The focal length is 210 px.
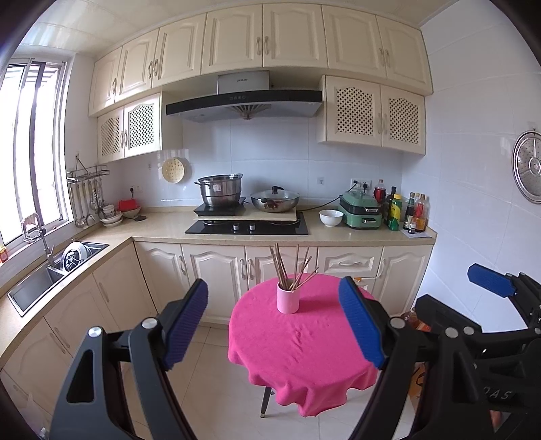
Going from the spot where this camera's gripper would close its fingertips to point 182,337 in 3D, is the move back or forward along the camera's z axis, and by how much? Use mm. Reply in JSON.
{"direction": "back", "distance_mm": 49}

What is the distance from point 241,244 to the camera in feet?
3.751

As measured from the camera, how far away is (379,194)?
4.488 ft

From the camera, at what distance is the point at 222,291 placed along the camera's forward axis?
1.283 m

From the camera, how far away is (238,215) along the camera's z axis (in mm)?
1280

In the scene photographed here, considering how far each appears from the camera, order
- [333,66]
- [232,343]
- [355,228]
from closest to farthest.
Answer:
[232,343]
[333,66]
[355,228]

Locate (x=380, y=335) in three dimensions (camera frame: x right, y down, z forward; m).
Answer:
(0.046, 0.046, 0.071)

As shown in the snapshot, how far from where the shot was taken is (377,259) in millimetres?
1127

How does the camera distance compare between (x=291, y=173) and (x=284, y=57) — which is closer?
(x=284, y=57)

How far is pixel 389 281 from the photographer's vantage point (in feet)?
3.878

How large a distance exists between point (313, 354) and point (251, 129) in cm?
147.5

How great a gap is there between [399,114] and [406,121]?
7.2cm

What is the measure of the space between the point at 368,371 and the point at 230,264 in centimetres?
93.7

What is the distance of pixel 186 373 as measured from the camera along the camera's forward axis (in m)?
1.022

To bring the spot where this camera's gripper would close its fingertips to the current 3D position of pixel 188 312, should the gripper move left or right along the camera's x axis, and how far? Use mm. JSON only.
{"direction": "left", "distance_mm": 42}

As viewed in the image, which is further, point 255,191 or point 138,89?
point 255,191

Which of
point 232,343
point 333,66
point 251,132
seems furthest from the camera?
point 251,132

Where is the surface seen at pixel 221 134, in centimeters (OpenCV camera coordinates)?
(-39.6, -71.3, 147.7)

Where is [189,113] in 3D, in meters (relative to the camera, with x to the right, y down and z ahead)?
(-0.494, -0.679, 1.046)

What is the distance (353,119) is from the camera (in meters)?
1.091

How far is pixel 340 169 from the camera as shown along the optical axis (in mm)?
1511

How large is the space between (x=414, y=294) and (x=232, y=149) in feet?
5.788

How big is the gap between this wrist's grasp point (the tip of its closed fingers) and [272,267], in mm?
1075

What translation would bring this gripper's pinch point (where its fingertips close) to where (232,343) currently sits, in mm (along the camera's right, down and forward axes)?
(-128, 340, 458)

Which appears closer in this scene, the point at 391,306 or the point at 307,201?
the point at 391,306

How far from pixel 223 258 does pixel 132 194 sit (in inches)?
50.63

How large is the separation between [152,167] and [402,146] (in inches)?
78.46
